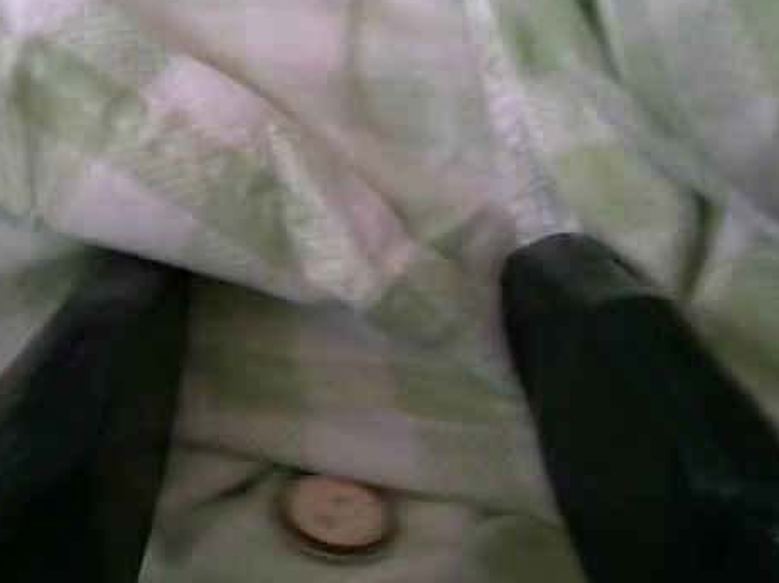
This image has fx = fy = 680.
[INFO] the round button at <336, 513> span: 1.5 cm
